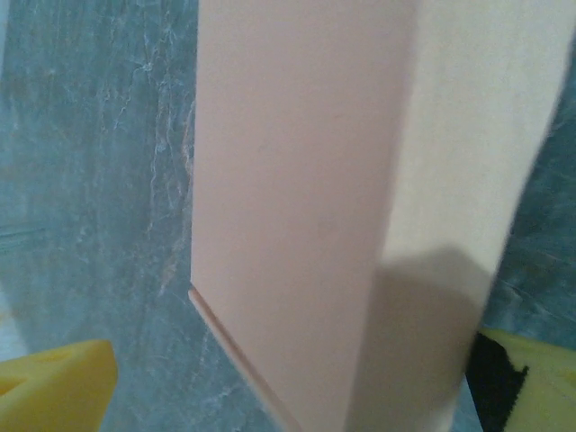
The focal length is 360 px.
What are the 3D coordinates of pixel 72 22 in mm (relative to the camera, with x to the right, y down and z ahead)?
(-158, -145, 262)

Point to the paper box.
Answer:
(297, 180)

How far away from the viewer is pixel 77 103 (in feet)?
0.907

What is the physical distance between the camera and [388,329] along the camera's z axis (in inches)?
2.83

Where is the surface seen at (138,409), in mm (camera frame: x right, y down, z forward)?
(-123, 162, 296)

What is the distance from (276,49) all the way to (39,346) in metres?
0.515

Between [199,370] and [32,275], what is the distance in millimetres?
304

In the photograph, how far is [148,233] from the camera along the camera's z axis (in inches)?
9.55

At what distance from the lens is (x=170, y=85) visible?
20.3 centimetres

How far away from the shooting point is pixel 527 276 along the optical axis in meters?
0.110

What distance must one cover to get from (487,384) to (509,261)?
0.160 ft

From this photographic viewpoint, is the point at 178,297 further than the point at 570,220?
Yes

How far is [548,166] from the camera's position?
4.05 inches

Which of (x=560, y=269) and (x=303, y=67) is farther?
(x=560, y=269)

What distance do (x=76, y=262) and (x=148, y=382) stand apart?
5.23 inches

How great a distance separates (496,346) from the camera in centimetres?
7.7

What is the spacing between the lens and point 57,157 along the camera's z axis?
1.036 ft
